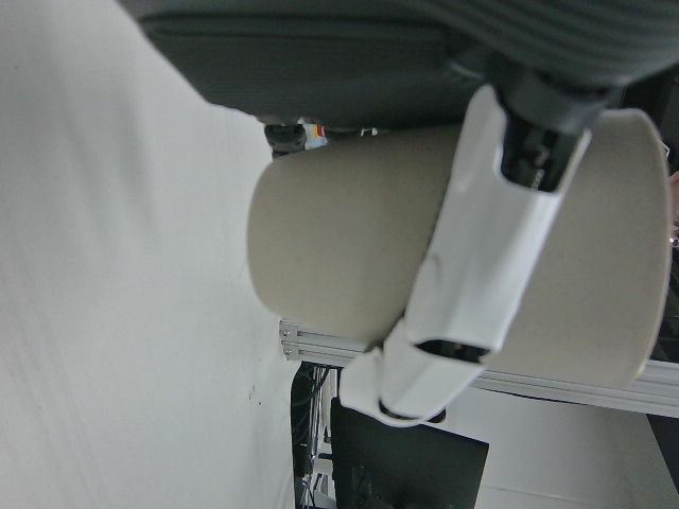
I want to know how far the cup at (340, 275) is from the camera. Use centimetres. 11.2 centimetres.
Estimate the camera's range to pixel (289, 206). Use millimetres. 118 millimetres.
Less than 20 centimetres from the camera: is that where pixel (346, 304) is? Yes.
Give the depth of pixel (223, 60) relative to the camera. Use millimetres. 81 millimetres.
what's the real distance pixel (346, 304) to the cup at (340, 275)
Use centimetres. 0.7 centimetres.
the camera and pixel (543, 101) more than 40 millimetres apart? Yes.
